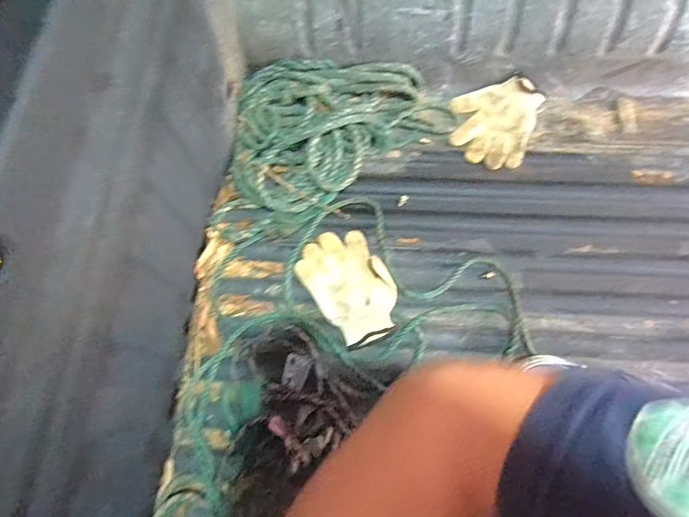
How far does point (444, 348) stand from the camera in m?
0.688

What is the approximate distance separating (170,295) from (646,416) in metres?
0.561

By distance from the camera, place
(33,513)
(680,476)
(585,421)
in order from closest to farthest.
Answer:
(680,476) → (585,421) → (33,513)

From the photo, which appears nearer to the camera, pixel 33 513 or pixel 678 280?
pixel 33 513

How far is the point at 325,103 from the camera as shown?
808 mm

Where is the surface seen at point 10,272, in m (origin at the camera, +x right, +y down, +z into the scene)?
(-0.214, 0.009, 0.260)

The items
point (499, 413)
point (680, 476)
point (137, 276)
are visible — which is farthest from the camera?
point (137, 276)

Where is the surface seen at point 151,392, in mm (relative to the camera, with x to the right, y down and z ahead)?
(-261, 182, 548)

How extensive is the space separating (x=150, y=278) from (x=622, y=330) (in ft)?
2.457

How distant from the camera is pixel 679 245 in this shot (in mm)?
752

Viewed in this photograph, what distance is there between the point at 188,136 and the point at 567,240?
2.222 feet

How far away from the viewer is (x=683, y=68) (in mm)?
788

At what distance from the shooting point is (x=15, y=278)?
0.864 ft

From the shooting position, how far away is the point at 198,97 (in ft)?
2.028

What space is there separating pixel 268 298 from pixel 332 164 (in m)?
0.280

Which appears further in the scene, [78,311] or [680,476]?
[78,311]

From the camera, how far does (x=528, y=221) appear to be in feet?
2.530

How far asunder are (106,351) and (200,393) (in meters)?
0.303

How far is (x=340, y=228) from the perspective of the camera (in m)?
0.758

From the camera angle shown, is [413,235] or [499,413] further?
[413,235]

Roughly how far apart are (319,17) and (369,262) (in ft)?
1.514

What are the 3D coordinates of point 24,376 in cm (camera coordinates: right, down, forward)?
(-21.5, 7.9, 27.2)

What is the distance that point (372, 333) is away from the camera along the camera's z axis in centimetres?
68.9
